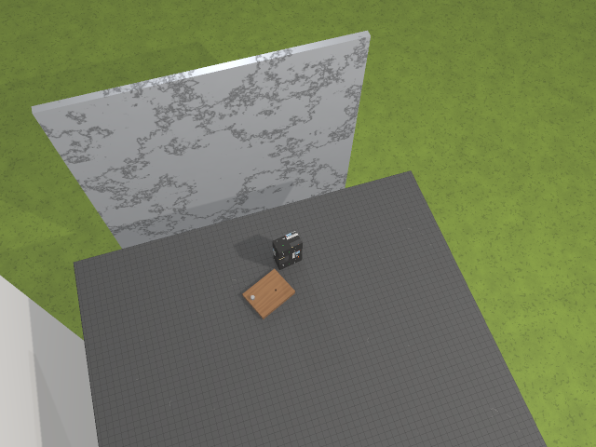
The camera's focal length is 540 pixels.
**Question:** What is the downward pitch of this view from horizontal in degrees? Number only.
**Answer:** 62

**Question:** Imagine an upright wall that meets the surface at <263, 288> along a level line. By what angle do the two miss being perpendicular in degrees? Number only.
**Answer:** 0

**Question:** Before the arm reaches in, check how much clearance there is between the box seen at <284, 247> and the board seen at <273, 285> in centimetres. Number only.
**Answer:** 0.8

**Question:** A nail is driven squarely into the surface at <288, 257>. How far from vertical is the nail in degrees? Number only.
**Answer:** 90

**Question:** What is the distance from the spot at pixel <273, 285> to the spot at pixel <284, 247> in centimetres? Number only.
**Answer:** 9.3

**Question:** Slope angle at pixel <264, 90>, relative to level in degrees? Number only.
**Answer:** 90

